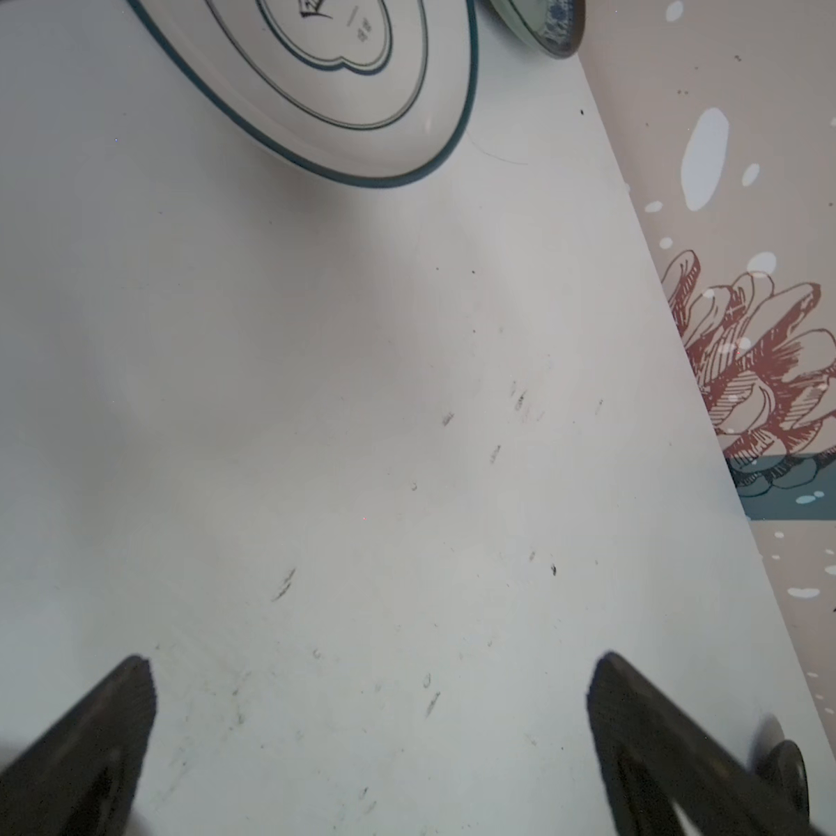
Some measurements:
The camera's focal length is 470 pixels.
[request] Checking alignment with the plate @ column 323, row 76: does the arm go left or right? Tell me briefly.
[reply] Looks like left.
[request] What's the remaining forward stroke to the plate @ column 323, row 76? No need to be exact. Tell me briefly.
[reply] 18cm more.
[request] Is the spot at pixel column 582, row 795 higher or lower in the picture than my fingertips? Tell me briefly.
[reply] The spot at pixel column 582, row 795 is lower in the picture.
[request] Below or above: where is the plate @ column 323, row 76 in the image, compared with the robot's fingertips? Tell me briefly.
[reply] The plate @ column 323, row 76 appears above the robot's fingertips in the image.
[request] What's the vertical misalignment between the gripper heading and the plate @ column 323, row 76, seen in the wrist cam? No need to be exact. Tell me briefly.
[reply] About 12cm up.
